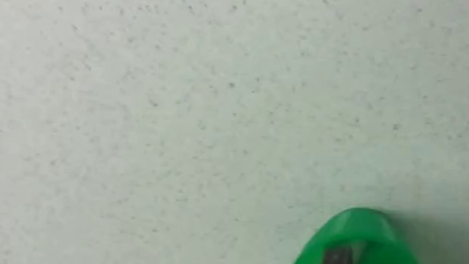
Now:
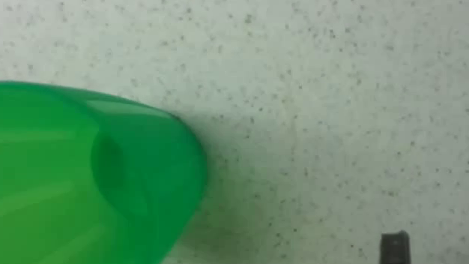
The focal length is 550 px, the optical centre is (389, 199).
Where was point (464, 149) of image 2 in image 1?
out of view
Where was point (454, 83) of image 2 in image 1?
out of view
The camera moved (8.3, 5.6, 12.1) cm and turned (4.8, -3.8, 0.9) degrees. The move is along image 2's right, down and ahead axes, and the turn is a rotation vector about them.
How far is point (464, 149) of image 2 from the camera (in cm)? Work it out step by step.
Same point in image 1: out of view, so can't triangulate
Depth by eye ≈ 22.8 cm
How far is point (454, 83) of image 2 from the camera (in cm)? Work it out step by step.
Same point in image 1: out of view, so can't triangulate
Depth by eye ≈ 22.2 cm
